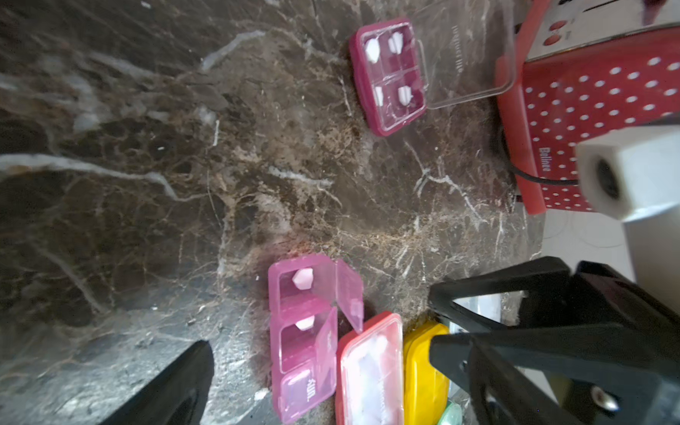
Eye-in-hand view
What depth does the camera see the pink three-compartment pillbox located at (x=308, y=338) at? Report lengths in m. roughly 0.161 meters
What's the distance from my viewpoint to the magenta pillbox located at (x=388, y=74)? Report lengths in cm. roughly 19.6 centimeters
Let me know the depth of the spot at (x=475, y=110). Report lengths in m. roughly 0.318 meters
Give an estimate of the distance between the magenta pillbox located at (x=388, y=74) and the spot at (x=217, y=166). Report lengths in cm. roughly 14.2 centimeters
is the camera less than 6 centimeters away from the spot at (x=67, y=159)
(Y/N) N
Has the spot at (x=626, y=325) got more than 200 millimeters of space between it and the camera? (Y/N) N
